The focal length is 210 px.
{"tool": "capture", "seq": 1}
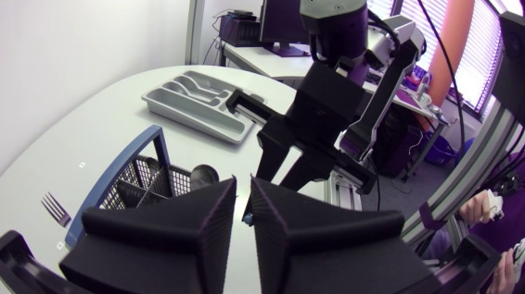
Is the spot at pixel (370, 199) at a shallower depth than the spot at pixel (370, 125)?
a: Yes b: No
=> b
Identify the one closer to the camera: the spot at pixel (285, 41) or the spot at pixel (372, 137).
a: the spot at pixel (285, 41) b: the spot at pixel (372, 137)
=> b
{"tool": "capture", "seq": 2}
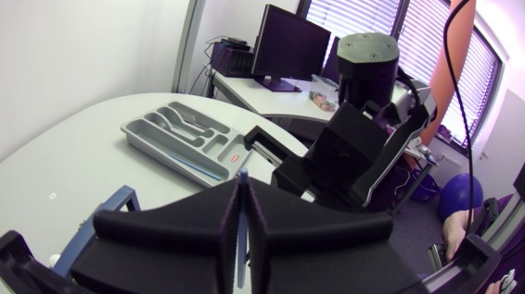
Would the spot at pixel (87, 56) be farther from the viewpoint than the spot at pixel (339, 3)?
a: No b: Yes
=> a
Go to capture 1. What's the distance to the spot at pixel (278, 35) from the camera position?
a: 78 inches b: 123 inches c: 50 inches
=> c
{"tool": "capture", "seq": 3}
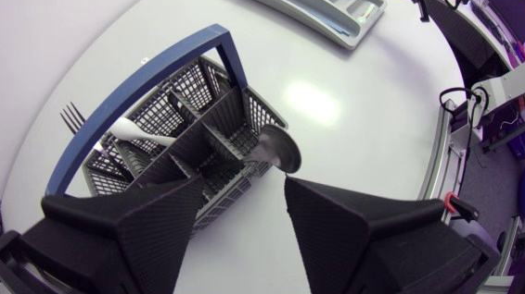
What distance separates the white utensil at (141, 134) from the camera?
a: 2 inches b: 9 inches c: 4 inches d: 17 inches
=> b
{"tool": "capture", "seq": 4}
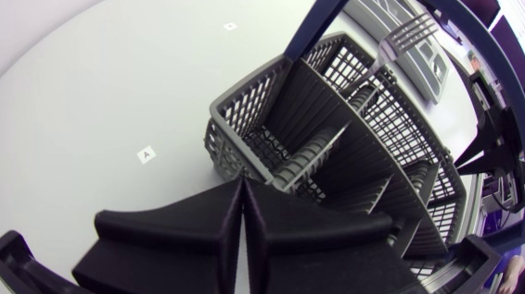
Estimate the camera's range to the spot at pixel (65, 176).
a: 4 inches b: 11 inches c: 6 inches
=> c
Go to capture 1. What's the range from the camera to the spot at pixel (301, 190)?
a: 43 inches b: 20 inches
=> b
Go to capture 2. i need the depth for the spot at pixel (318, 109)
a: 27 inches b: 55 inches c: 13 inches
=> b
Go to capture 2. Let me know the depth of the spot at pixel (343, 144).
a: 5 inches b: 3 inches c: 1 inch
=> a
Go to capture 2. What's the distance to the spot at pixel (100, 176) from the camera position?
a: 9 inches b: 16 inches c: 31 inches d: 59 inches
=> b
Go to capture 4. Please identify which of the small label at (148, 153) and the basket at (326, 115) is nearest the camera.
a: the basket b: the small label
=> a
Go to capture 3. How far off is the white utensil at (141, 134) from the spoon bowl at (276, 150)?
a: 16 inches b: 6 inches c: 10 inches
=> b
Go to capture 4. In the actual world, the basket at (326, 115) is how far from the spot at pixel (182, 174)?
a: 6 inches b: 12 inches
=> a
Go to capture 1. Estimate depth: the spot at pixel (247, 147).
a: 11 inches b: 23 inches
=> b
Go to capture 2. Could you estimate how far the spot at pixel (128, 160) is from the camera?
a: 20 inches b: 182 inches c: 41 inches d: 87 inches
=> a
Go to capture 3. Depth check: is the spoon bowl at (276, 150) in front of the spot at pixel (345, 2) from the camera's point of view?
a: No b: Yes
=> b
